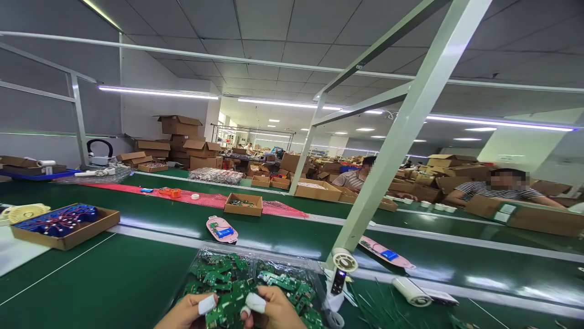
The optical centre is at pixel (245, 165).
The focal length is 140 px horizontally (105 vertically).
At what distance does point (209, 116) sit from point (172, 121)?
1.12m

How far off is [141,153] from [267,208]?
1.53 meters

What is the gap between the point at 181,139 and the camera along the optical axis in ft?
9.88

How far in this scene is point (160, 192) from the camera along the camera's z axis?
3.222 feet

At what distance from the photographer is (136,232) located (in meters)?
0.58

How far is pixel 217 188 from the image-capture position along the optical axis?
1335 mm

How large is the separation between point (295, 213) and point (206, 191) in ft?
2.70

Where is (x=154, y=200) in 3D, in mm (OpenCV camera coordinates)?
(-598, 307, 946)

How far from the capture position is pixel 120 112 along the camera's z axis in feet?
7.68

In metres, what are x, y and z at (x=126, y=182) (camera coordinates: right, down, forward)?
(-0.976, 0.186, 1.181)

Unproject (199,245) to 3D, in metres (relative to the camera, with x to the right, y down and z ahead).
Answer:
(-0.165, 0.381, 0.518)

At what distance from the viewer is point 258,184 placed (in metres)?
1.40

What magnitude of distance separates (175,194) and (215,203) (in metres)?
0.27

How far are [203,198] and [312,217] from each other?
700 millimetres

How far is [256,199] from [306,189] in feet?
1.63

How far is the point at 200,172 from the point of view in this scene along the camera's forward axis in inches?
56.33

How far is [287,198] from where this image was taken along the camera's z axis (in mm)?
1226

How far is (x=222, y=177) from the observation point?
134.0 centimetres
